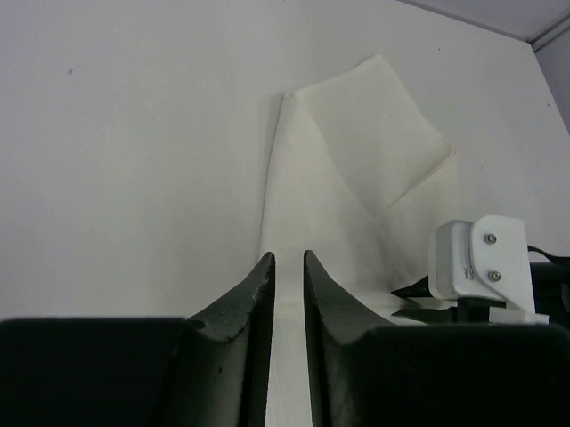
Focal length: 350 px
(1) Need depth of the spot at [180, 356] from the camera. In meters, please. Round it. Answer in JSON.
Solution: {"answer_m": 0.04}
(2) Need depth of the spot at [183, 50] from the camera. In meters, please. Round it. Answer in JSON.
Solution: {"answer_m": 0.34}
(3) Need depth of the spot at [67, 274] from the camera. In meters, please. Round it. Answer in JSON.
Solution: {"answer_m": 0.24}
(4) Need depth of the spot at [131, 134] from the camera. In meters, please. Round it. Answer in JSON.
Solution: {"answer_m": 0.29}
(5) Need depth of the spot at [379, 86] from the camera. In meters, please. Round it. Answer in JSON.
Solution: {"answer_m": 0.44}
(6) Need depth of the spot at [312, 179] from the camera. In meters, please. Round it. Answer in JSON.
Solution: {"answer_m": 0.35}
